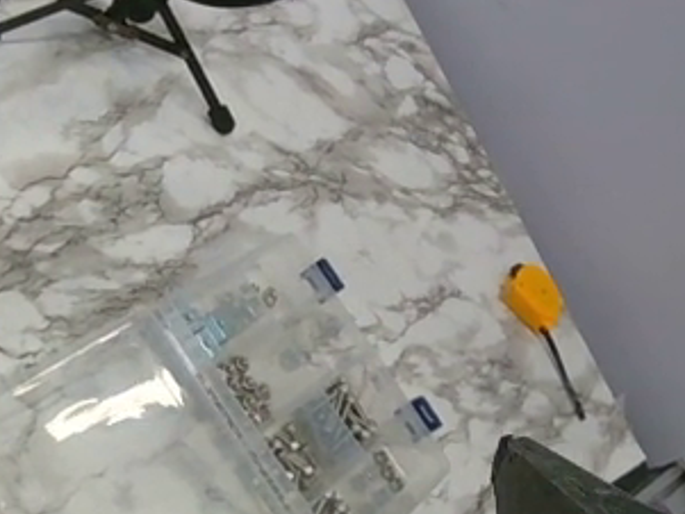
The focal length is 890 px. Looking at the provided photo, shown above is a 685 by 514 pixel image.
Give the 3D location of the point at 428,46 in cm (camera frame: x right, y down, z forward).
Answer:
(8.8, -21.7, 96.3)

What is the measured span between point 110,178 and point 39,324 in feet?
0.421

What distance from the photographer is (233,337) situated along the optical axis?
0.584m

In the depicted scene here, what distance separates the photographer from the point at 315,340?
25.12 inches

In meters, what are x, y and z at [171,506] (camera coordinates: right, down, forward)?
(-0.099, 0.144, 0.498)

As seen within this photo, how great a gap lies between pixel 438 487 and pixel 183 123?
32.7 cm

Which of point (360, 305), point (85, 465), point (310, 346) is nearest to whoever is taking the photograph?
point (85, 465)

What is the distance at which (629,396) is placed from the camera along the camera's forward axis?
90.5cm

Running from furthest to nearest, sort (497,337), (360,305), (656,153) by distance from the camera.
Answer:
(656,153), (497,337), (360,305)

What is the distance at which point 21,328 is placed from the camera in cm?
49.1

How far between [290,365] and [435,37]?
51.4 centimetres

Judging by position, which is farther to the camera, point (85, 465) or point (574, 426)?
point (574, 426)

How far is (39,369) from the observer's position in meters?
0.485

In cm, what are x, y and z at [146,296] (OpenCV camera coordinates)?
(-12.5, 2.6, 56.2)

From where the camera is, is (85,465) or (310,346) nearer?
(85,465)

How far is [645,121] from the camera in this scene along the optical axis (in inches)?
34.10

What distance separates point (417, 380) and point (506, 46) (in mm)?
411

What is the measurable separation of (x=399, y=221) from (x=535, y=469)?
2.144 ft

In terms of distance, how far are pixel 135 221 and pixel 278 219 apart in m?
0.129

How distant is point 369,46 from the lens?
0.885 m

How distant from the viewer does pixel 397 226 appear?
2.537 feet

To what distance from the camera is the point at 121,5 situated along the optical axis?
609 millimetres
